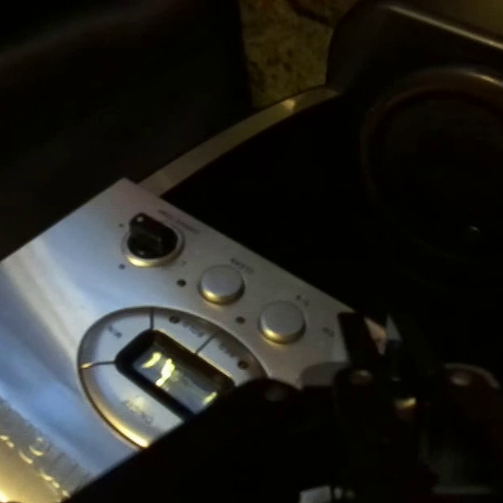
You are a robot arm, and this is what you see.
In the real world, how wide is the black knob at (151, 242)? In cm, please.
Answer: 1.7 centimeters wide.
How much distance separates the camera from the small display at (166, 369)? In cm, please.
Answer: Approximately 18.7 centimeters.
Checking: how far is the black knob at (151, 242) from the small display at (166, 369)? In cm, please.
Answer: My estimate is 4.6 centimeters.
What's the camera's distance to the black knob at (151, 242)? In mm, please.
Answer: 205 millimeters, roughly.
